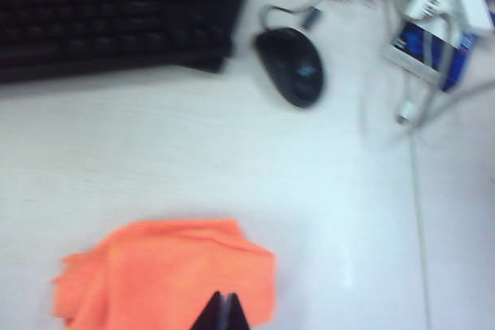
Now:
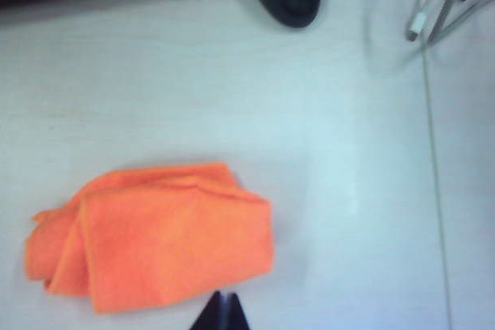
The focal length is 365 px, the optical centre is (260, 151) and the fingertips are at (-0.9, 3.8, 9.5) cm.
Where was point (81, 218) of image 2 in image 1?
[107, 261]
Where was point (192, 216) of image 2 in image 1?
[206, 265]
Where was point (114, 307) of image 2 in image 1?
out of view
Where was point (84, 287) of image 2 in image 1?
[103, 326]
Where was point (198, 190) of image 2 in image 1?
[212, 242]
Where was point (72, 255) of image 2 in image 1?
[96, 295]
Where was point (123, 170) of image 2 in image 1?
[146, 222]
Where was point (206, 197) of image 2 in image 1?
[219, 248]
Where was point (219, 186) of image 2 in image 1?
[231, 239]
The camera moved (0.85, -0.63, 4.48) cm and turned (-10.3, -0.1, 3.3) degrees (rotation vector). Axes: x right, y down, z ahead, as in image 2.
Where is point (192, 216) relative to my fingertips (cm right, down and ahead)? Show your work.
Match in image 1: (206, 265)
Lens distortion: small
Without the rotation = (206, 265) rotated by (10.3, 0.1, -3.3) degrees = (213, 199)
Shift in x = 213 − 192 = 21 px
Pixels from centre = 213 − 260 = -47 px
Depth = (focal length × move right − pixels from centre × move ahead) ÷ shift = (365 × 0.85 − (-47) × 4.48) ÷ 21 = (310.25 − (-210.56)) ÷ 21 = 520.81 ÷ 21 = 24.8 cm
Right of the camera = (x − centre x) × depth ÷ focal length = (192 − 260) × 24.8 ÷ 365 = -4.6 cm
Down from the camera = (y − centre y) × depth ÷ focal length = (216 − 151) × 24.8 ÷ 365 = 4.4 cm
From the fingertips = (right, down, depth) − fingertips = (-4.6, 4.4, 24.8) − (-0.9, 3.8, 9.5) = (-3.7, 0.6, 15.3) cm
Would the fingertips close on that exact spot? no
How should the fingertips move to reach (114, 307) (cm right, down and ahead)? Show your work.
Match in image 1: out of view, so can't triangulate
Estimated depth ≈ 24.8 cm
Right of the camera = (x − centre x) × depth ÷ focal length = (114 − 260) × 24.8 ÷ 365 = -9.9 cm
Down from the camera = (y − centre y) × depth ÷ focal length = (307 − 151) × 24.8 ÷ 365 = 10.6 cm
From the fingertips = (right, down, depth) − fingertips = (-9.9, 10.6, 24.8) − (-0.9, 3.8, 9.5) = (-9.0, 6.8, 15.3) cm
Would the fingertips close on that exact spot? no
